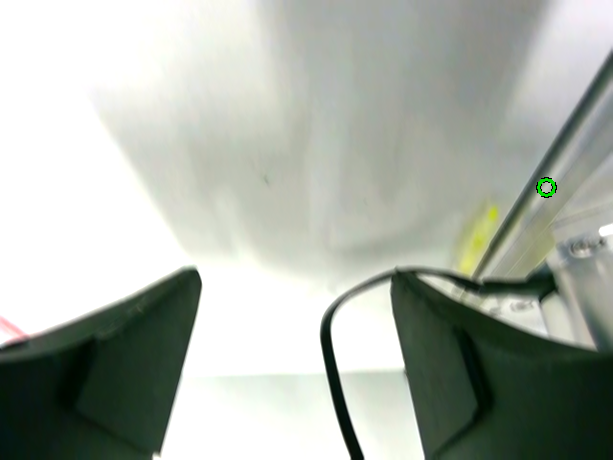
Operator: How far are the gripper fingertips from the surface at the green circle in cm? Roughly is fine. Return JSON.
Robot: {"estimate_cm": 10}
